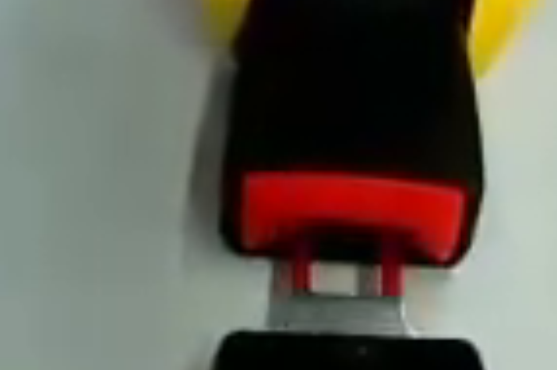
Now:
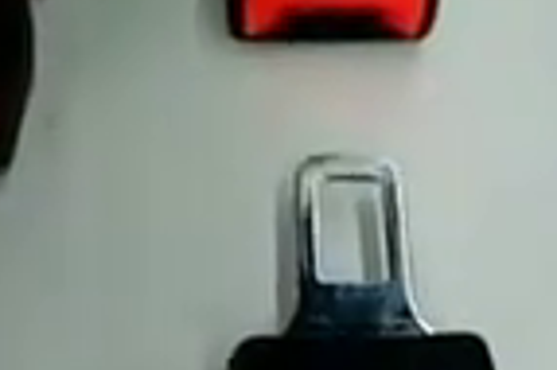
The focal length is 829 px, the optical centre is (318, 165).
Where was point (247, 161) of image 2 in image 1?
out of view
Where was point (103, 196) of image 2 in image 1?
out of view
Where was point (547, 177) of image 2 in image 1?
out of view
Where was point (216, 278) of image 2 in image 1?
out of view
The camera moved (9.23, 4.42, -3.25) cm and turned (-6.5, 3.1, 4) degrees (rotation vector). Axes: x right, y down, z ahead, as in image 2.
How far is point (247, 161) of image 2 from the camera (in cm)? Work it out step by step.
Match in image 1: out of view, so can't triangulate
Estimated depth ≈ 18.6 cm
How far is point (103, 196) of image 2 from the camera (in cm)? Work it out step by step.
Match in image 1: out of view, so can't triangulate
Estimated depth ≈ 17.8 cm
